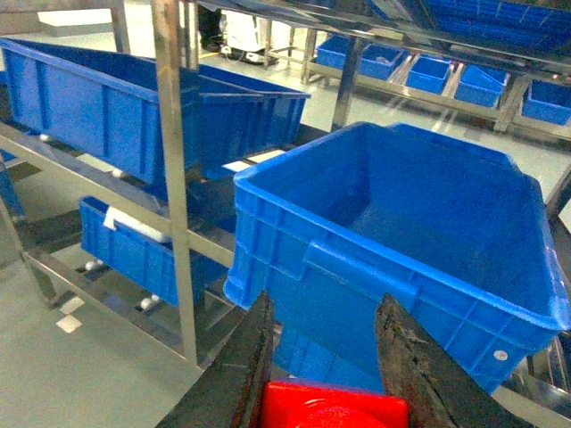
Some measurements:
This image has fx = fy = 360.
- How far from the tips of my gripper is the red block at x=335, y=408? Roughly is fine.
- 3 cm.
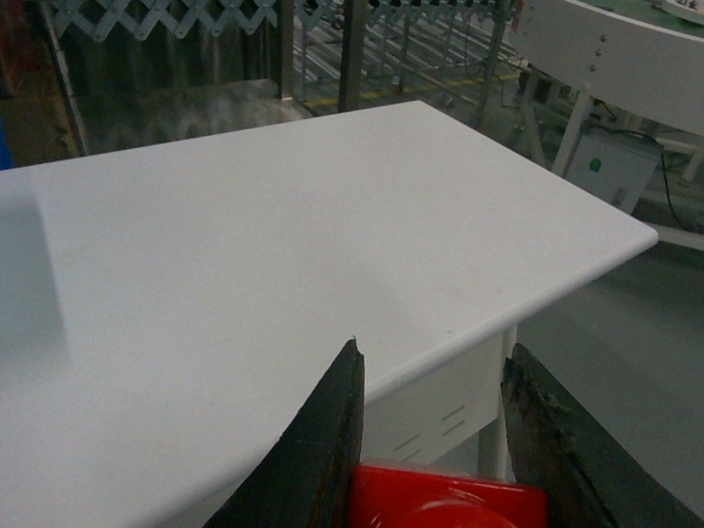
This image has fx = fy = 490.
- How far from the tips of my gripper is the red block at x=448, y=503? Roughly is fine.
- 3 cm.
